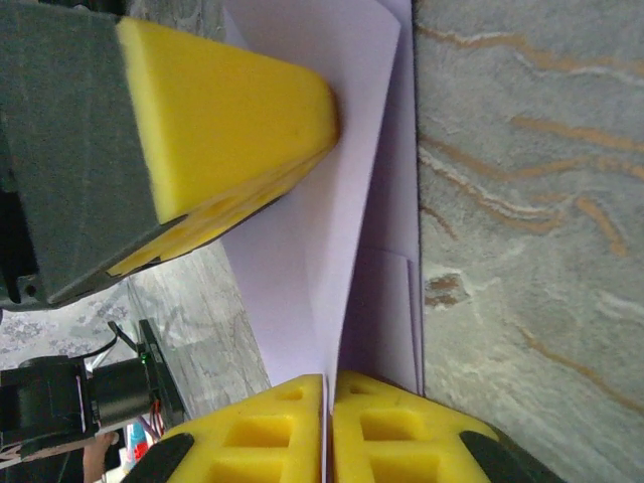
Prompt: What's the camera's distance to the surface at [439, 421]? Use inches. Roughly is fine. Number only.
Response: 3

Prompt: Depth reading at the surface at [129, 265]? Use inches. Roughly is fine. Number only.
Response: 3

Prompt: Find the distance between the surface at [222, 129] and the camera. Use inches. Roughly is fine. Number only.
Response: 3

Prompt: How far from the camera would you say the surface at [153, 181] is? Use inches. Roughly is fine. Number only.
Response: 3

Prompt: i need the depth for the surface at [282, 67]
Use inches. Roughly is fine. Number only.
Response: 3

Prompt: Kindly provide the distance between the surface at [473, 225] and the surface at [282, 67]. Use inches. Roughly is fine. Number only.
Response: 2

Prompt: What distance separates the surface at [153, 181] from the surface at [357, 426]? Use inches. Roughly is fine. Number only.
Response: 2

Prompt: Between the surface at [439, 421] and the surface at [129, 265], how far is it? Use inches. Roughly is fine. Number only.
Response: 3

